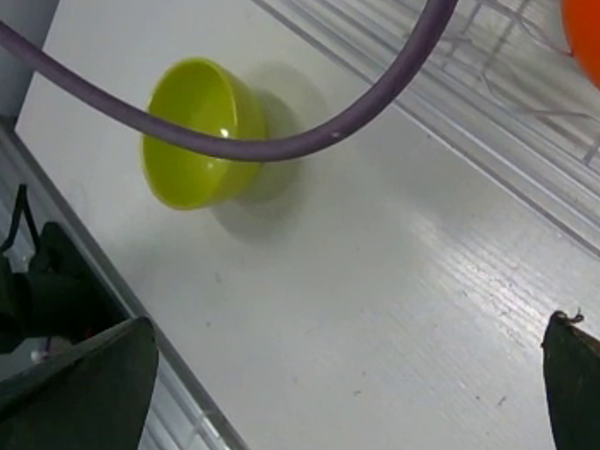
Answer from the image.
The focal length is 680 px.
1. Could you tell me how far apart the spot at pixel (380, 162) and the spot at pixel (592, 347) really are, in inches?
Close to 13.7 in.
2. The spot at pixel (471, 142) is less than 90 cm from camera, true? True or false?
True.
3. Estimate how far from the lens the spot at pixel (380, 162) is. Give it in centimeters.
Depth: 45.9 cm.
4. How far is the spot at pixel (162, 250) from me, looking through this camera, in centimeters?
I'd estimate 61.9 cm.
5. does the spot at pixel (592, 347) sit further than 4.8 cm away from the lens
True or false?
True.
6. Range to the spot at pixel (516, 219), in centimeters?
Around 38.8 cm.
